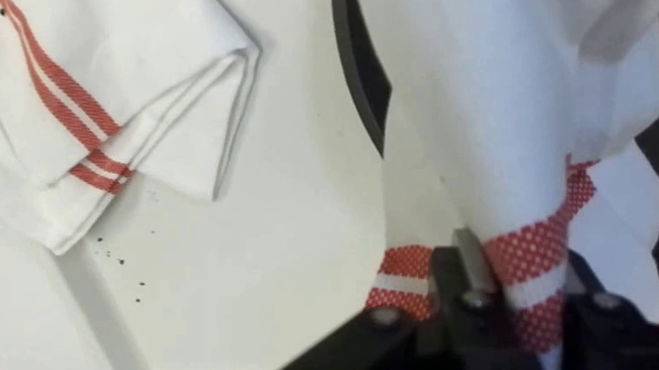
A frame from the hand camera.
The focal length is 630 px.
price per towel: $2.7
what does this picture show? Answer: it's a close-up of a dark gripper at a white cloth with red stripes, with another similar cloth folded on a white surface nearby.
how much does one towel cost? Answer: $2.7
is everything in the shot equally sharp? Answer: no, the bottom right is blurry
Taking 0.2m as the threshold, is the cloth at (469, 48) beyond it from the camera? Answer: No.
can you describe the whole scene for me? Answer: a robot gripper at the bottom of the view is up against a white cloth with red stripes, which hangs down on the right. another white cloth with red stripes lies folded at the upper left on a white surface. there are a few small dark specks on the surface and some black shapes behind the cloth on the right.
